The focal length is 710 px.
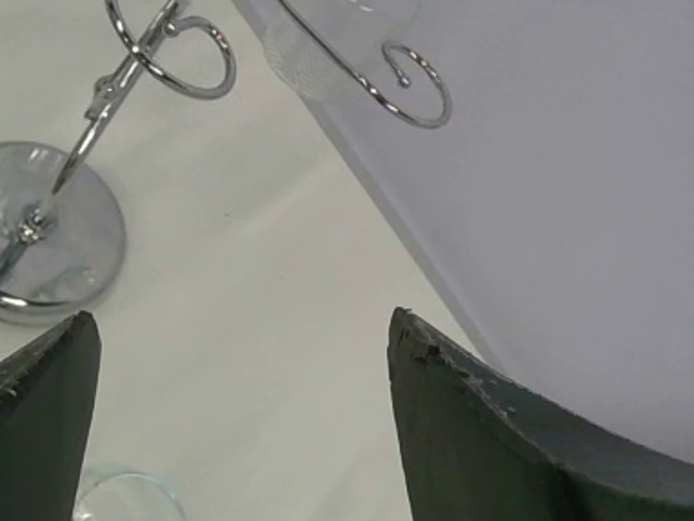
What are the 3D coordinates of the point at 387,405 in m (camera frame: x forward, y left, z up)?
(0.701, -0.038, -0.140)

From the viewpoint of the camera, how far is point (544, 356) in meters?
0.798

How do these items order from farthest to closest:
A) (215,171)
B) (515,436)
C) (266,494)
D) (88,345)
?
1. (215,171)
2. (266,494)
3. (88,345)
4. (515,436)

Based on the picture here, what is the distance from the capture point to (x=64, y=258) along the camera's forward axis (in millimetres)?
535

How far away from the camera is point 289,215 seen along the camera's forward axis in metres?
0.692

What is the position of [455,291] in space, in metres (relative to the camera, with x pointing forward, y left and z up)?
(0.812, -0.118, -0.034)

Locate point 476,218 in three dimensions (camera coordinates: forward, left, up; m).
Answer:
(0.748, -0.131, 0.043)

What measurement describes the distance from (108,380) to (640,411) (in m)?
0.535

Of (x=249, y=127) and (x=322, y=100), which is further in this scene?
(x=322, y=100)

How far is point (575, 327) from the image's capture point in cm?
75.4

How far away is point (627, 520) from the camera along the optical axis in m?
0.058

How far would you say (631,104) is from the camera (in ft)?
1.972

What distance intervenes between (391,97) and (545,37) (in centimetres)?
16.9

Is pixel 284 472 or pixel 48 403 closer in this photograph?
pixel 48 403

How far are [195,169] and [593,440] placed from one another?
584 mm

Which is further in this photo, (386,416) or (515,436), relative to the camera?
(386,416)

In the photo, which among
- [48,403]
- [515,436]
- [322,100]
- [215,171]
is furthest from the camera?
[322,100]

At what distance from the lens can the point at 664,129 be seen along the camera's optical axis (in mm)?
598

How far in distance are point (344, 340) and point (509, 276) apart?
0.640 ft

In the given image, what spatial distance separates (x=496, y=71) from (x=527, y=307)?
25.7 cm

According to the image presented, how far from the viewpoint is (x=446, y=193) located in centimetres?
75.3

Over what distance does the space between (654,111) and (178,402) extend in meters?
0.447

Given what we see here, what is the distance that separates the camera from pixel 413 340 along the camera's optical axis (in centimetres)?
12.9
